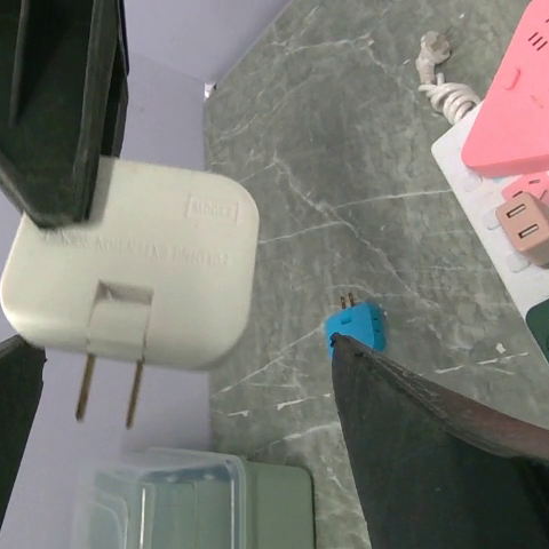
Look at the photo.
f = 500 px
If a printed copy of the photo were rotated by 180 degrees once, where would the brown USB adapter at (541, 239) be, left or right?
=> left
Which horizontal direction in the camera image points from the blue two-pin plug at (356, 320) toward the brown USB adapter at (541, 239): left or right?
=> right
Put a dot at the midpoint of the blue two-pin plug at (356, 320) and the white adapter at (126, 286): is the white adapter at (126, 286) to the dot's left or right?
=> left
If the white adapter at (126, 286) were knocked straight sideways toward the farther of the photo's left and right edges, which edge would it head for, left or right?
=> right
